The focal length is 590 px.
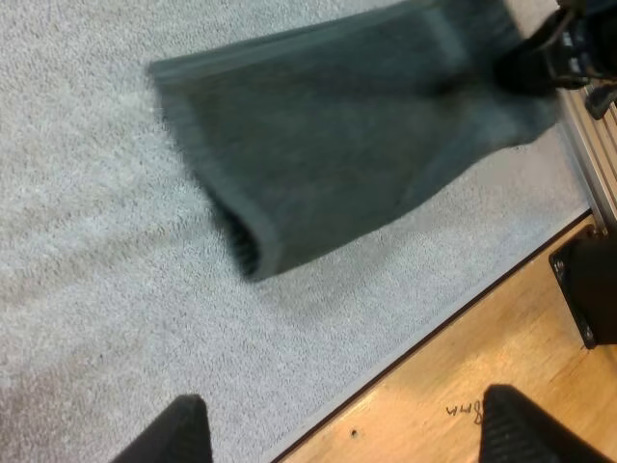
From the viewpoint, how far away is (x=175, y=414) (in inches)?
3.55

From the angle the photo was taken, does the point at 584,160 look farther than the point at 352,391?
Yes

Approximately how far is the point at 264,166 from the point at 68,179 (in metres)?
0.111

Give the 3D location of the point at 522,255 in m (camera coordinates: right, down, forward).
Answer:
(0.163, 0.011, 0.477)

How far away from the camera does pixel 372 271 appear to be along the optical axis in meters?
0.392

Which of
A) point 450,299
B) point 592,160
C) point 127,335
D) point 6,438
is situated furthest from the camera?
point 592,160

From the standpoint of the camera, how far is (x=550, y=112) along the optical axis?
50.6cm

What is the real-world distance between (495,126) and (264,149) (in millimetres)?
207

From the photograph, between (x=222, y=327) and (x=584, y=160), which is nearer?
(x=222, y=327)

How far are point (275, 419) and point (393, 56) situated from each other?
260 millimetres

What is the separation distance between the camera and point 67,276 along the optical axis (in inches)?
11.39

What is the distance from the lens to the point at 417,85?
0.428 meters

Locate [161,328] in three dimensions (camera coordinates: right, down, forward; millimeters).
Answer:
(-84, 45, 310)

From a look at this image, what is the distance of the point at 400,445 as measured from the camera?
1.254 ft

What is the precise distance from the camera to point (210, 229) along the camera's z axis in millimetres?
334

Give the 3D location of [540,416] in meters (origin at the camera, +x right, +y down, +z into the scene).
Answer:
(0.033, 0.026, 0.088)

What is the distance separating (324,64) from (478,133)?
0.143 metres

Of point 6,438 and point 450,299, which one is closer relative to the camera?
point 6,438

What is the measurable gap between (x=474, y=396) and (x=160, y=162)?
0.891 ft

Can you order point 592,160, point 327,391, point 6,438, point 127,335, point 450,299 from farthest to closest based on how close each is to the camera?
point 592,160
point 450,299
point 327,391
point 127,335
point 6,438

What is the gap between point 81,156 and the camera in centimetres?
30.2

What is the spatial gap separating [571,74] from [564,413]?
264mm

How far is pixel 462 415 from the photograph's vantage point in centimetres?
41.6
